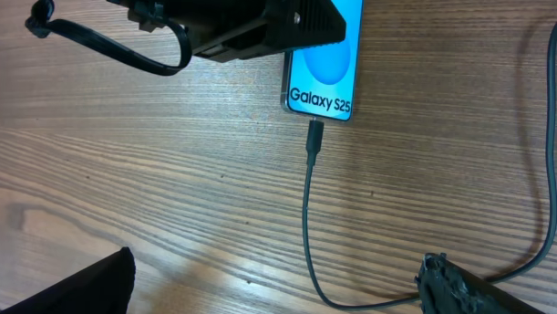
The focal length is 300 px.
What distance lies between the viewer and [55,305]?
62mm

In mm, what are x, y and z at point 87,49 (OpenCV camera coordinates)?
(-240, -134, 366)

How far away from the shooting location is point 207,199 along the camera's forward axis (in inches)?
12.32

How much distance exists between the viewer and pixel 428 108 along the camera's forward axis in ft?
0.766

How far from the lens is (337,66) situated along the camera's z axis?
0.228 meters

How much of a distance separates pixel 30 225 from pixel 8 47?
260 millimetres

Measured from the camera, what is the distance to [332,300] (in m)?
0.270

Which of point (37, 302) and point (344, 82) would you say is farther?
point (344, 82)

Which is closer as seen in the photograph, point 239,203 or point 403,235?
point 403,235

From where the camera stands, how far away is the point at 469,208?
226 mm

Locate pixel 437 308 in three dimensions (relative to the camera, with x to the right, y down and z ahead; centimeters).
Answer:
(4.6, 4.4, 8.5)

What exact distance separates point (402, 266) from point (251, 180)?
155 millimetres

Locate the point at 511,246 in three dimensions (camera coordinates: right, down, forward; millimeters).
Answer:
(173, 67, 218)

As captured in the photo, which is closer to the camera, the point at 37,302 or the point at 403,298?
the point at 37,302

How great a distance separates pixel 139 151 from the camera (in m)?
0.343

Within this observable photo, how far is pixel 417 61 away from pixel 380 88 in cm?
3.4

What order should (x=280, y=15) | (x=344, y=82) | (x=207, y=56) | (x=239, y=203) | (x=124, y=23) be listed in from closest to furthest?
(x=280, y=15)
(x=207, y=56)
(x=344, y=82)
(x=239, y=203)
(x=124, y=23)

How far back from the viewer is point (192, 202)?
12.60 inches

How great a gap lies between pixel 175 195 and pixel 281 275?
0.470 feet

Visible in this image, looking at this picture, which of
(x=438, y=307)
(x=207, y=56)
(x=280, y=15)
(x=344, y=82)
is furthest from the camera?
(x=344, y=82)

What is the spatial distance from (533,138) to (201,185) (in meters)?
0.288

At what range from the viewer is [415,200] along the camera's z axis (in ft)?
0.788

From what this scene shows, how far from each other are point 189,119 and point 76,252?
25.8cm
